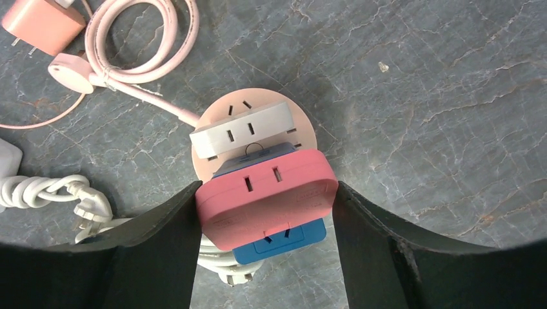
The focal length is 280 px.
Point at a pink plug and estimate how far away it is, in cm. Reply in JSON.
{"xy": [268, 203], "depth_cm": 12.4}
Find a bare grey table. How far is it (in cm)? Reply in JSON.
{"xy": [438, 96], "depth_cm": 23.2}
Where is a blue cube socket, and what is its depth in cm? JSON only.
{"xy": [287, 243], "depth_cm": 16.9}
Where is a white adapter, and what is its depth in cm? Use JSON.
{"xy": [240, 132], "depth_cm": 16.4}
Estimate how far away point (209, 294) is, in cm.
28.3
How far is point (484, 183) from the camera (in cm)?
23.5
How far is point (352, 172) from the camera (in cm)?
24.9
